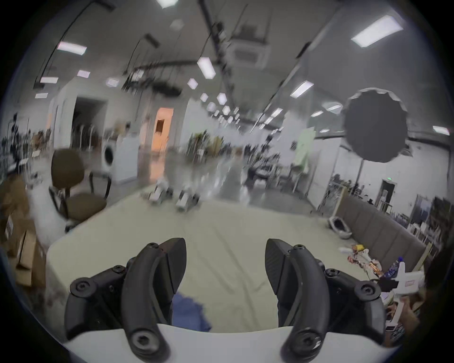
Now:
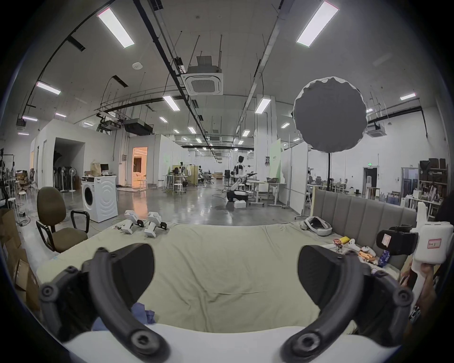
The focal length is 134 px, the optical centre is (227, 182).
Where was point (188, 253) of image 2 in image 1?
[226, 234]
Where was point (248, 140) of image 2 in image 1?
[276, 120]
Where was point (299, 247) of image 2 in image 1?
[323, 245]
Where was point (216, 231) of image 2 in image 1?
[248, 213]
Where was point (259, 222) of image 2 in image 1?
[277, 207]
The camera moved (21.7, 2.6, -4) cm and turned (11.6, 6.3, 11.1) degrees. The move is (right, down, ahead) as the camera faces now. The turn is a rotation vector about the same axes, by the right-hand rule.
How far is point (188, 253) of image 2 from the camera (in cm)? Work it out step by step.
Same point in image 1: (226, 234)
Lens distortion: too large to triangulate
Estimated depth ~ 70.8 cm
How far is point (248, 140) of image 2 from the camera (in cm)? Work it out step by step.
Same point in image 1: (276, 120)
Lens distortion: too large to triangulate
Estimated depth ~ 762.3 cm
